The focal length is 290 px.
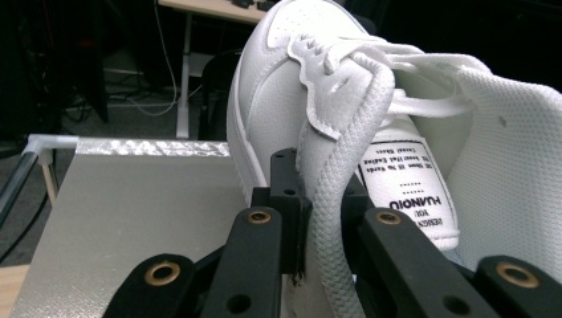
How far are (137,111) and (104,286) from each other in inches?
70.06

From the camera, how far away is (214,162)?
0.912 feet

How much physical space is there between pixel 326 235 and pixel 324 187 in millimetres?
13

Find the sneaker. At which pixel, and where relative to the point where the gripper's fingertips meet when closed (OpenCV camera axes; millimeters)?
[279, 85], offset (-10, -42, 22)

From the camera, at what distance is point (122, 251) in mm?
187

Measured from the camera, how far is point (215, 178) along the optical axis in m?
0.26

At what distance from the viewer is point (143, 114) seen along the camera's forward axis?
1.72 m

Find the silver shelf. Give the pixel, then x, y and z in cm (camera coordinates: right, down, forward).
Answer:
(131, 199), at (-11.5, 3.1, 22.1)

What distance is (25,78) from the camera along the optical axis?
1184 mm

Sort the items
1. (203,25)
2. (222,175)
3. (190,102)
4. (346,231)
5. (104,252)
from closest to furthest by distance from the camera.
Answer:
1. (346,231)
2. (104,252)
3. (222,175)
4. (203,25)
5. (190,102)

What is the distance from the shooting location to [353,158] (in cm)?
8.1

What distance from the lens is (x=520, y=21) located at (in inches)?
39.56

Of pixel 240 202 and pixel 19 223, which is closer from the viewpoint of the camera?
pixel 240 202

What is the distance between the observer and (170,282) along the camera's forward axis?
0.181ft

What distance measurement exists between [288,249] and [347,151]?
3.2 centimetres

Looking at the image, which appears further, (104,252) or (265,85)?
(104,252)

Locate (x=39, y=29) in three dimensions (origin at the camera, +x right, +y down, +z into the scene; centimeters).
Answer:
(-120.2, -64.4, 142.0)

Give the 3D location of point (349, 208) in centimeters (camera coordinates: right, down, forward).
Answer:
(1.9, 1.4, 8.1)

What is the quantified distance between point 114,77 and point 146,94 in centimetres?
23.8
